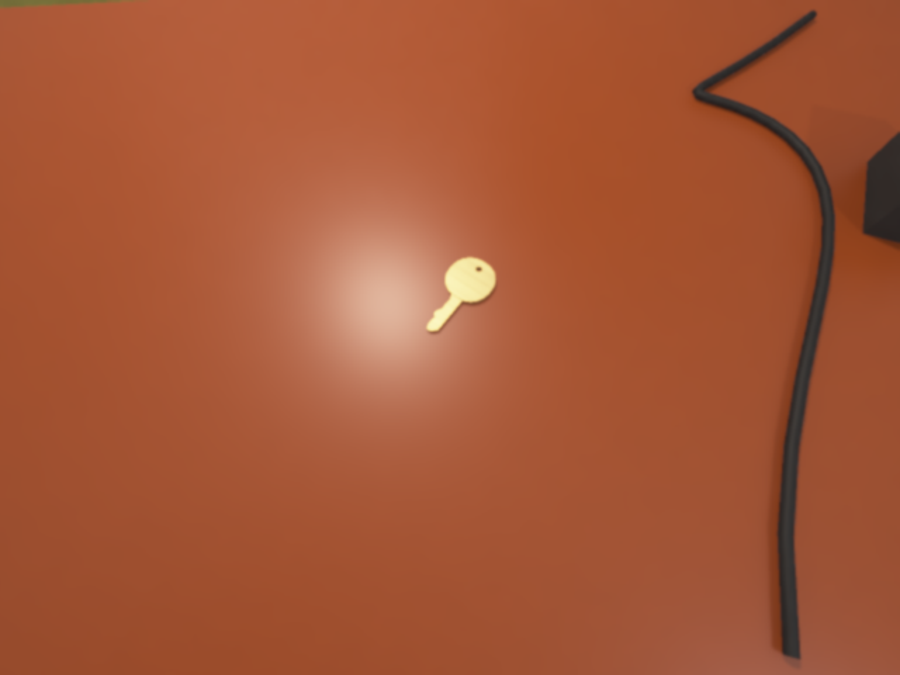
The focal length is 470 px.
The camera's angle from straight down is 23 deg.
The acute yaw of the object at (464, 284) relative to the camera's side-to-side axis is 72 deg.
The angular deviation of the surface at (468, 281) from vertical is 90 deg.
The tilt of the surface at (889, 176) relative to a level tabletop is 90 deg.
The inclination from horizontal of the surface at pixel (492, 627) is 0 deg.
